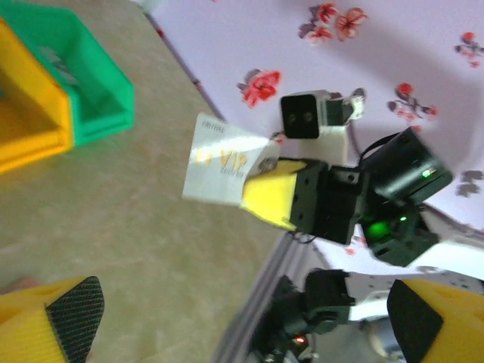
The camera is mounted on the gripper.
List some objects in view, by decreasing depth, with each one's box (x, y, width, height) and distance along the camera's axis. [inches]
1. green plastic bin: [0, 0, 135, 146], 18.4 in
2. yellow plastic bin: [0, 17, 73, 157], 14.4 in

